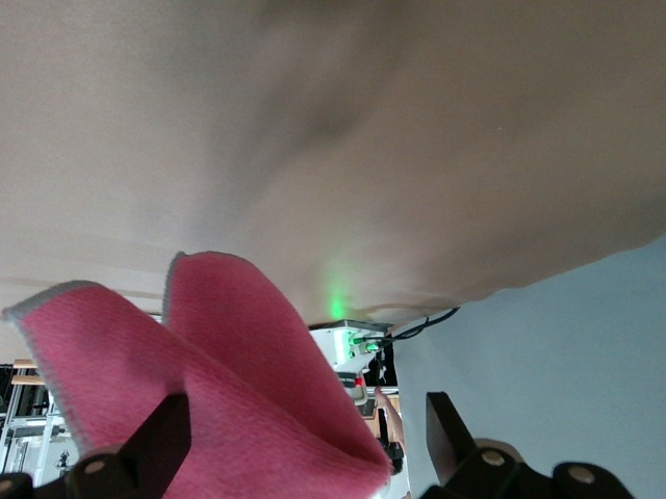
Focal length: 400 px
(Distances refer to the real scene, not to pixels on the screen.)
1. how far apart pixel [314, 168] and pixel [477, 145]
approx 0.154 m
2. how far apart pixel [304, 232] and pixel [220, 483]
approx 0.375 m
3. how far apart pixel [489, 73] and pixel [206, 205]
approx 0.305 m
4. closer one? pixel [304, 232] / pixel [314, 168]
Closer: pixel [314, 168]
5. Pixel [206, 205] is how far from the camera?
Looks like 0.442 m.
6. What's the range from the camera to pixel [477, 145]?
Roughly 0.373 m from the viewpoint.
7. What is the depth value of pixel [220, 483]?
0.160 m.
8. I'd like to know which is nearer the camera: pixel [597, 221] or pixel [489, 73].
pixel [489, 73]
